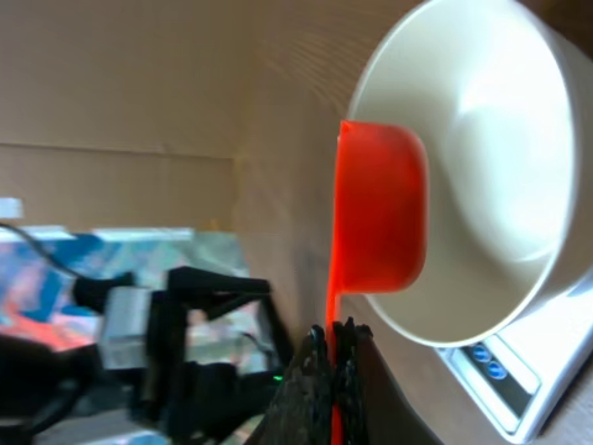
What is the distance between the camera and the surface at x=108, y=142? Roughly is fine.

Approximately 92 centimeters.

How far does the surface at x=524, y=169 lie from the point of view of this shot? Roughly is fine.

Approximately 21 centimeters.

If I drew a straight line from the surface at x=62, y=199 to the surface at x=193, y=233, how long would it be? Roughly is fine.

Approximately 31 centimeters.

